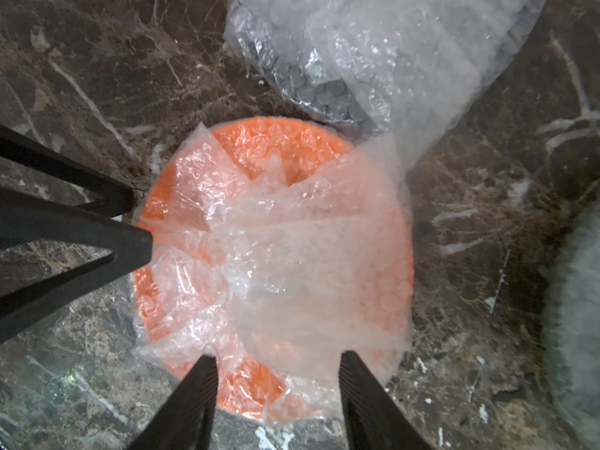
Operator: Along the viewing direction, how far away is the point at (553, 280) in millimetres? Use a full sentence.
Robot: The point at (553, 280) lies at roughly 132 mm from the camera.
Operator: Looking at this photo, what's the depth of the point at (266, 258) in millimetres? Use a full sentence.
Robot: The distance from the camera to the point at (266, 258) comes out to 111 mm.
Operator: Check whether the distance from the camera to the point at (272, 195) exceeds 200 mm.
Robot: No.
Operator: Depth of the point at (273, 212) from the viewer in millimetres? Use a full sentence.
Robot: The estimated depth of the point at (273, 212) from the camera is 116 mm.
